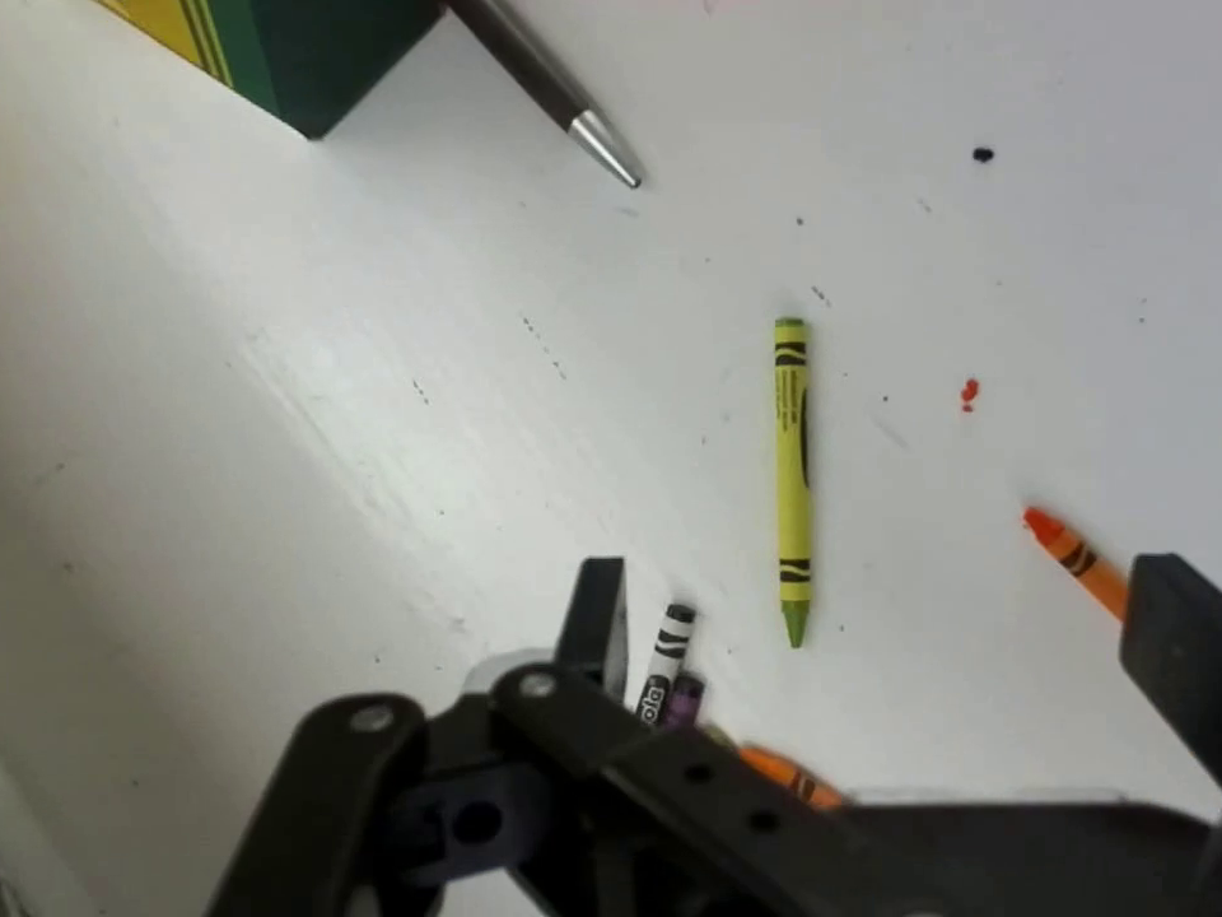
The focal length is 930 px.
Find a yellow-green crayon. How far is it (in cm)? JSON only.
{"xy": [793, 471], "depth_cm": 25.6}
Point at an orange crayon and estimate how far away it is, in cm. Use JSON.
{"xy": [1073, 561], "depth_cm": 24.9}
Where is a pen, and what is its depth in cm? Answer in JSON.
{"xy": [540, 82], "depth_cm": 26.3}
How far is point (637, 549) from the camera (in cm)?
26.7
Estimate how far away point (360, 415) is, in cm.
27.8
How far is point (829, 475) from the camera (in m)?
0.261
